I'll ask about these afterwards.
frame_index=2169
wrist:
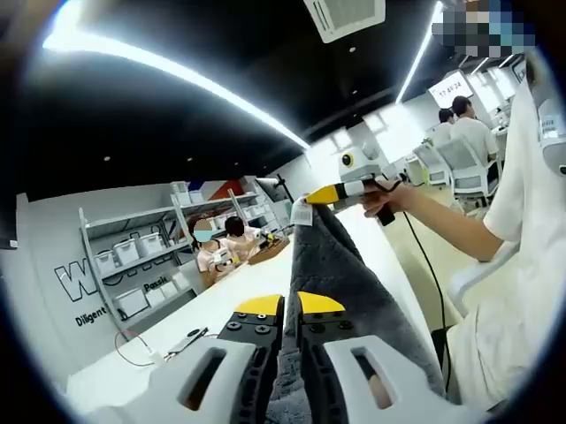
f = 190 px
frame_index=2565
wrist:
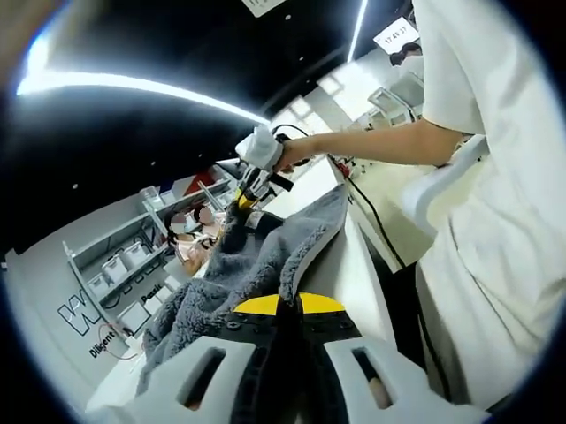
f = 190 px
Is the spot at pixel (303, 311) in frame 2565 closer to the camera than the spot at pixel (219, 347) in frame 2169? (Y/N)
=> N.
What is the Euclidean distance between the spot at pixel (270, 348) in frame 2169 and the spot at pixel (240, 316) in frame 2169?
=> Approx. 2.5 centimeters.
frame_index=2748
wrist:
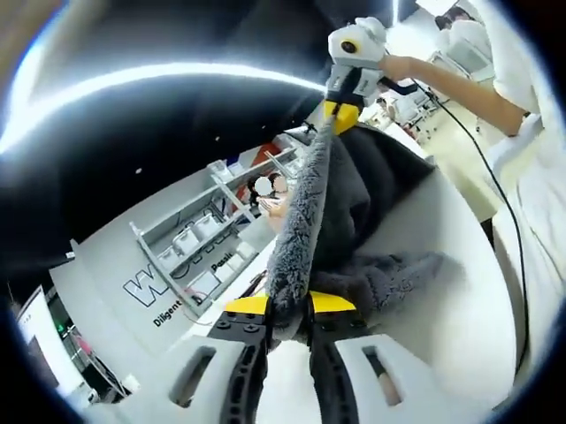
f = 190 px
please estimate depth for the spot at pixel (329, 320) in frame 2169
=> Approx. 7.5 centimeters.
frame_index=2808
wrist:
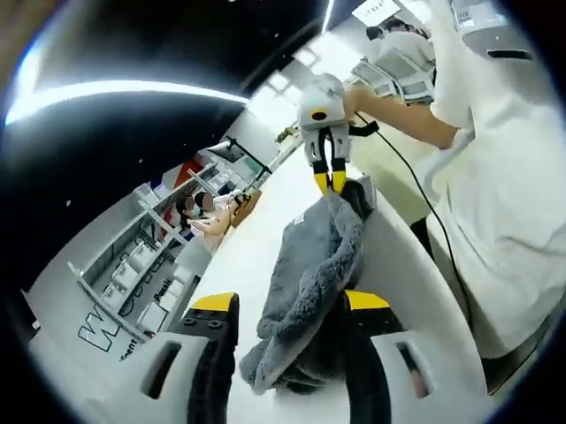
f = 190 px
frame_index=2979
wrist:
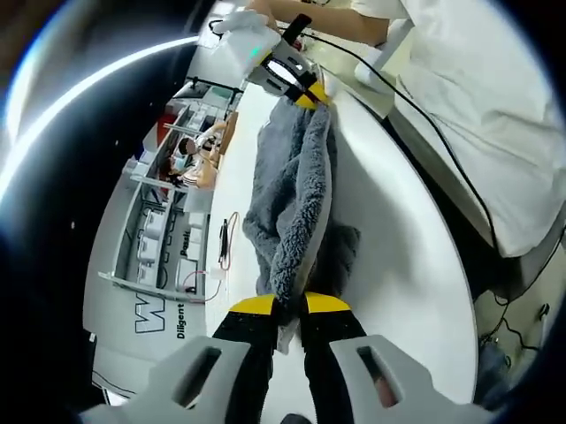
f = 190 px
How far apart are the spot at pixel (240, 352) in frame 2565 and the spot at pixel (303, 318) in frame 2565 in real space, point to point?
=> Approx. 3.6 centimeters.
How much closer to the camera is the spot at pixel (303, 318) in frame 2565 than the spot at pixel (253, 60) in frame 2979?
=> 8.4 centimeters.
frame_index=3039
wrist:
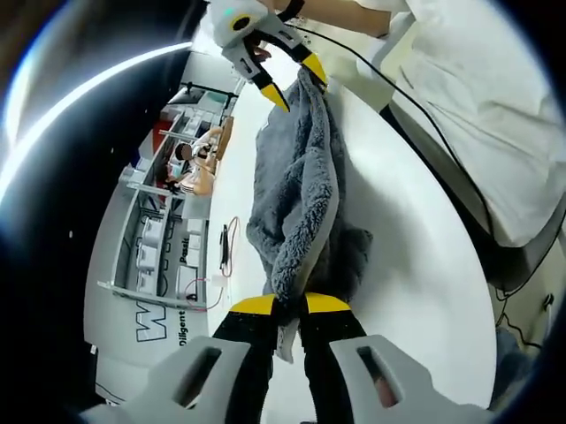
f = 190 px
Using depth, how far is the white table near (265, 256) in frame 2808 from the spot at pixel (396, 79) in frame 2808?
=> Approx. 185.5 centimeters.
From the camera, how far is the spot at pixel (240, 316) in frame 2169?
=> Approx. 7.6 centimeters.
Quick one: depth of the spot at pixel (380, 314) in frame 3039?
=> Approx. 13.2 centimeters.
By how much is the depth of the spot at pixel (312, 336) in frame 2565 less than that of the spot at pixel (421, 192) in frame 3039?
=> 5.9 centimeters.
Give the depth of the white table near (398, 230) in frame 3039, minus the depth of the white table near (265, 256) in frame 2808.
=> -43.4 centimeters.
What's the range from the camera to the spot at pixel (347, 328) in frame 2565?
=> Approx. 6.7 centimeters.
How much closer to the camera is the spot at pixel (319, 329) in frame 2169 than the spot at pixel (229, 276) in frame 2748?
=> 222.0 centimeters.
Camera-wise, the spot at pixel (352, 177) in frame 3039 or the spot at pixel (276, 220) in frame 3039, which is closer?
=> The spot at pixel (352, 177) in frame 3039.
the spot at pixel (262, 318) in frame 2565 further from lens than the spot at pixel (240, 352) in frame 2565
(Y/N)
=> Y.
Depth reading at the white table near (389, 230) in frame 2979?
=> Approx. 14.6 centimeters.
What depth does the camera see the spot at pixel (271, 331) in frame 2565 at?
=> Approx. 6.9 centimeters.
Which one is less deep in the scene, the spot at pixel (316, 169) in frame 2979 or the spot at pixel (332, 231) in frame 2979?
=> The spot at pixel (316, 169) in frame 2979.
